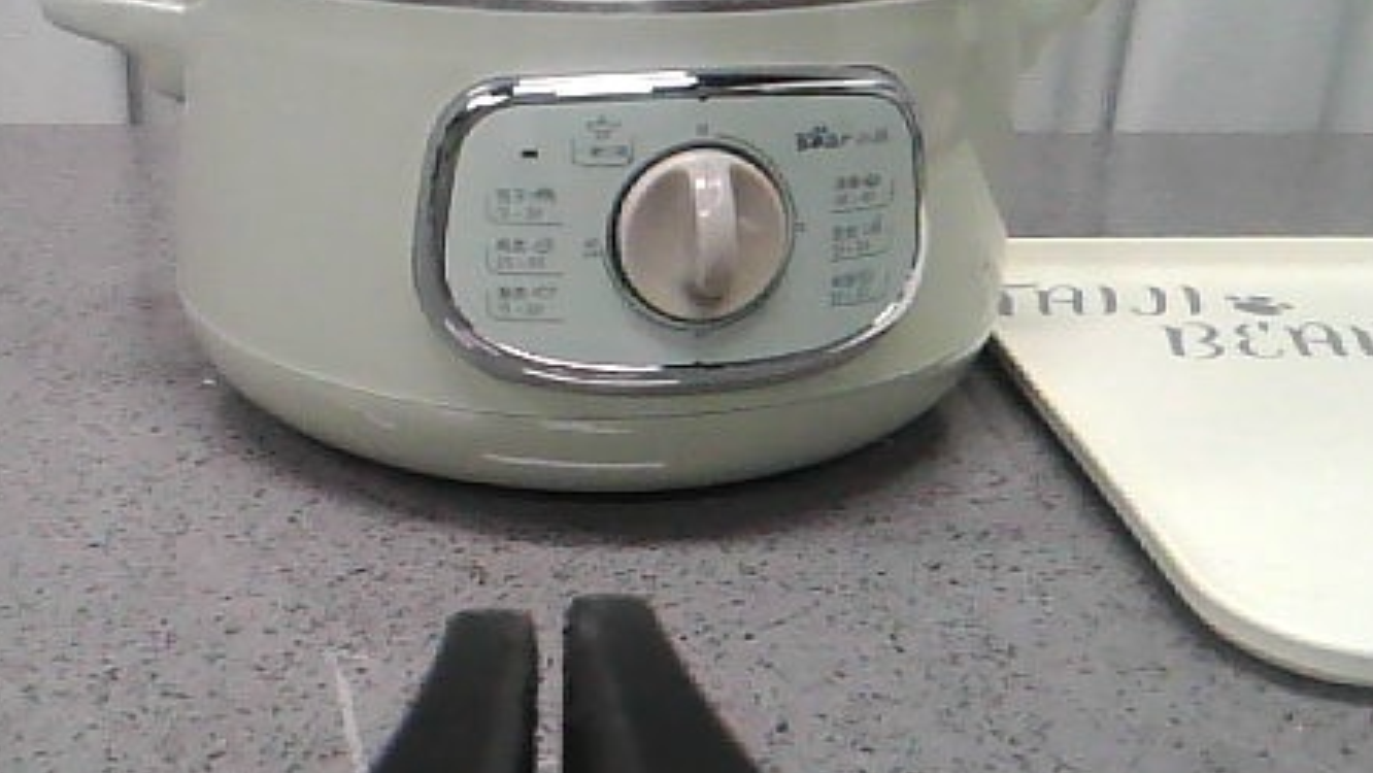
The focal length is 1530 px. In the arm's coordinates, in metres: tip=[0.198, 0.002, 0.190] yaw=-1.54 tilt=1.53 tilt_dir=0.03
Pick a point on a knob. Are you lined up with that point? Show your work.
Knob: at (700, 224)
Where the gripper would land if lowered vertically: (539, 701)
Gap right in the image ≈ 0.041 m
Gap up in the image ≈ 0.214 m
Image right, in the arm's axes = (cos(yaw), sin(yaw)) = (cos(-1.54), sin(-1.54)) = (0.031, -1.000)
Image up, in the arm's axes = (-sin(yaw), cos(yaw)) = (1.000, 0.031)
Move = gap right * image right + gap up * image up = 0.041 * (0.031, -1.000) + 0.214 * (1.000, 0.031) = (0.215, -0.034) m
Target = tip + move = (0.198, 0.002) + (0.215, -0.034) = (0.413, -0.032) m
Length of the move = sqrt(0.215^2 + (-0.034)^2) = 0.218 m
Lined up (within 0.02 m)? 0.218 >= 0.02, so no
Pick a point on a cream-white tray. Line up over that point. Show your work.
Cream-white tray: at (1318, 418)
Where the gripper would land if lowered vertically: (539, 701)
Gap right in the image ≈ 0.233 m
Gap up in the image ≈ 0.291 m
Image right, in the arm's axes = (cos(yaw), sin(yaw)) = (cos(-1.54), sin(-1.54)) = (0.031, -1.000)
Image up, in the arm's axes = (-sin(yaw), cos(yaw)) = (1.000, 0.031)
Move = gap right * image right + gap up * image up = 0.233 * (0.031, -1.000) + 0.291 * (1.000, 0.031) = (0.298, -0.224) m
Target = tip + move = (0.198, 0.002) + (0.298, -0.224) = (0.496, -0.222) m
Length of the move = sqrt(0.298^2 + (-0.224)^2) = 0.373 m
Lined up already (within 0.02 m)? 0.373 >= 0.02, so no
